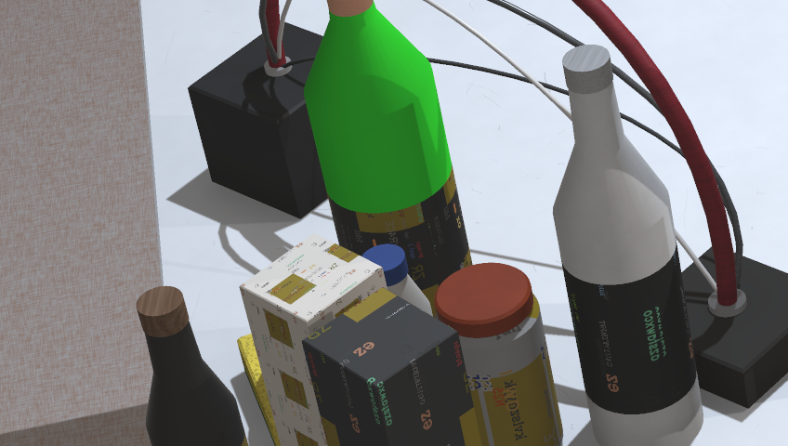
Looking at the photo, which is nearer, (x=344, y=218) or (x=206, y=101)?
(x=344, y=218)

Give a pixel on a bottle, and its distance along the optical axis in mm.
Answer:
[385,145], 2095 mm

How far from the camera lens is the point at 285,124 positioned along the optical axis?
235.8 centimetres

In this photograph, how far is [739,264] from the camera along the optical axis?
2.164 metres

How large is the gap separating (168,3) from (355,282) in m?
0.739

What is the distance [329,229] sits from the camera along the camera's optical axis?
2.389 meters

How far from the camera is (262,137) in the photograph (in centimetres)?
237.6

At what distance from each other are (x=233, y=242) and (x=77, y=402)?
1081 mm

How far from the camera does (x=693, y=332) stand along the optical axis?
215.8 cm

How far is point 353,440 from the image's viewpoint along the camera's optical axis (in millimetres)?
1978

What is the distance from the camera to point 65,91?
12.952 feet

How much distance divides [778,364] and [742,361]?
35 millimetres

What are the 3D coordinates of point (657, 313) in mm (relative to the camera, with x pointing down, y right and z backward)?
(59, 171, -2048)

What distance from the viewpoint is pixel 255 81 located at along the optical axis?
239.9 cm

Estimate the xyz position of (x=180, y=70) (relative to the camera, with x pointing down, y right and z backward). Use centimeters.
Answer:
(-12.6, -17.6, -260.5)

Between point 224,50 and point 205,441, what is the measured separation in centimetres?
68.3

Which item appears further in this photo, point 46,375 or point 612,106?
point 46,375

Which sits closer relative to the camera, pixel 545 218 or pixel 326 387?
pixel 326 387
